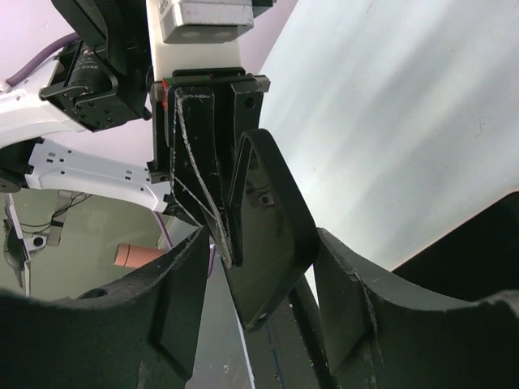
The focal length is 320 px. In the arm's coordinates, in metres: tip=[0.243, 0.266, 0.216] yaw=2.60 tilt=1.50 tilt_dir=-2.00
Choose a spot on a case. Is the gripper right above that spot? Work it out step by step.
Case: at (272, 235)
Spot straight below the gripper: (273, 236)
Error right in the picture ≈ -0.003 m
Error up in the picture ≈ 0.002 m
Picture right, in the arm's axes = (cos(yaw), sin(yaw)) = (cos(2.60), sin(2.60)) = (-0.857, 0.516)
Picture up, in the arm's axes = (-sin(yaw), cos(yaw)) = (-0.516, -0.857)
Move = error right * picture right + error up * picture up = -0.003 * (-0.857, 0.516) + 0.002 * (-0.516, -0.857) = (0.002, -0.003) m
New position = tip + move = (0.243, 0.266) + (0.002, -0.003) = (0.245, 0.263) m
Length of the move = sqrt(0.002^2 + (-0.003)^2) = 0.004 m
Lined up (within 0.02 m)? 0.004 < 0.02, so yes
